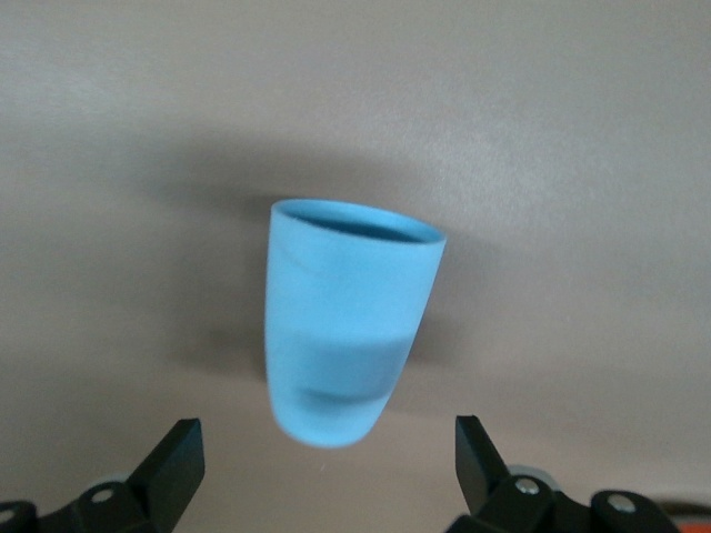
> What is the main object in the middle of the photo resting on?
It is resting on a plain, smooth greyish-beige surface.
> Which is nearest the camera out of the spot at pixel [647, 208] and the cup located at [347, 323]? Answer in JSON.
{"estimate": "cup located at [347, 323]"}
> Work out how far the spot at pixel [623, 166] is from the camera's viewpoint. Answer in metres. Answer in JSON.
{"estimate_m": 0.214}
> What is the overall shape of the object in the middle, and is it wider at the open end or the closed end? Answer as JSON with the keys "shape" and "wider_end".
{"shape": "tapered cylinder", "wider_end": "open"}
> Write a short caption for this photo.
A light blue cup on a plain greyish-beige surface, with two black gripper fingers at the bottom of the view.
